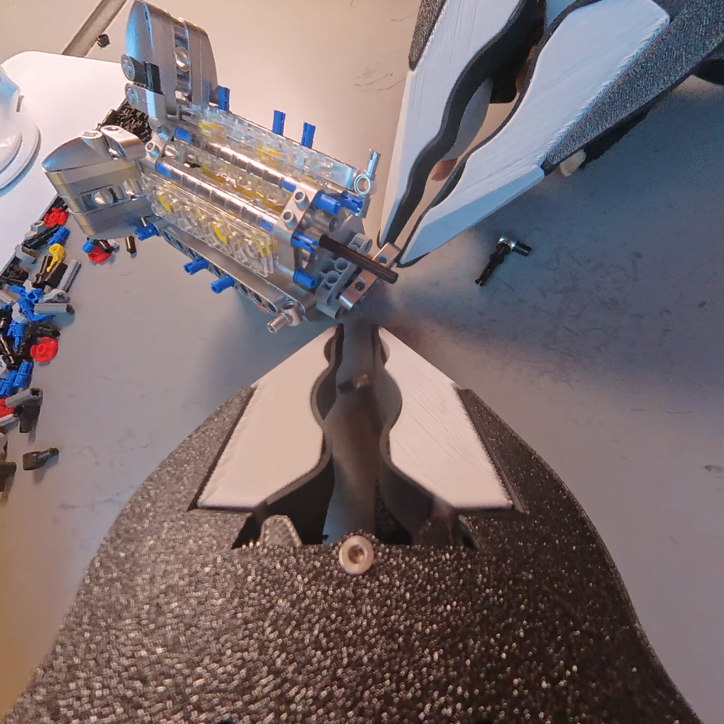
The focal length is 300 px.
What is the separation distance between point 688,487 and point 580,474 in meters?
0.039

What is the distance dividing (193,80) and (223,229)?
0.067 meters

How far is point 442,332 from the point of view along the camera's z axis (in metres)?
0.156

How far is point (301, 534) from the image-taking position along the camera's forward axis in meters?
0.138

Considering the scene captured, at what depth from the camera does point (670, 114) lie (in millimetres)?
167

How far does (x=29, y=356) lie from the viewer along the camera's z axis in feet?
0.622

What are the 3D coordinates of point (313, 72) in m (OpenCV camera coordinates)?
(-0.035, -0.210, 0.220)

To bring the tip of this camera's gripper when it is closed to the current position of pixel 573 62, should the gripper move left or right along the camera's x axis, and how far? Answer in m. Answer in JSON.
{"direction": "right", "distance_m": 0.065}

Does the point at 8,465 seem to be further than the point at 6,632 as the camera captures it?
Yes

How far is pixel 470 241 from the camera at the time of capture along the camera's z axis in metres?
0.166

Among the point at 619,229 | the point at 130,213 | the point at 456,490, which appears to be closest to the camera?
the point at 456,490

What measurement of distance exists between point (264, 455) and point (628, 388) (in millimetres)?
156

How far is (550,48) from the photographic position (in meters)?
0.095

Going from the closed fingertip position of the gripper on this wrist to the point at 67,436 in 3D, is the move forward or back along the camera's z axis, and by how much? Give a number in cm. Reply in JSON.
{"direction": "forward", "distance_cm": 2.0}

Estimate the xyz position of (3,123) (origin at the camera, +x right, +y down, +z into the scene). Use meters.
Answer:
(-0.289, -0.192, 0.245)

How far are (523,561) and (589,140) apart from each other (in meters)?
0.123

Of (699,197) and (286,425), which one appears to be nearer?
(286,425)

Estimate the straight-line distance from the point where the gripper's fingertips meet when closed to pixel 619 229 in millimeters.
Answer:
142

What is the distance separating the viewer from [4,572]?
15.7 cm

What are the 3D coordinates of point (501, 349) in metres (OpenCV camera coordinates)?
(0.068, -0.006, 0.149)

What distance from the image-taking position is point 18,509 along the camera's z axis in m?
0.165

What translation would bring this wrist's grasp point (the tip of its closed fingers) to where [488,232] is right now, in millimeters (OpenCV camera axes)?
(69, -56, 13)

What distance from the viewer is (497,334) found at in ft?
0.495

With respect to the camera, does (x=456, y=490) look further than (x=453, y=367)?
No

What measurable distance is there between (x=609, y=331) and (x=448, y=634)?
0.154 meters

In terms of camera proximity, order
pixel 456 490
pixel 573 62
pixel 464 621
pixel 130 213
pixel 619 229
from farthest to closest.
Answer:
pixel 619 229
pixel 130 213
pixel 573 62
pixel 456 490
pixel 464 621

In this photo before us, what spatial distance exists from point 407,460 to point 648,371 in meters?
0.134
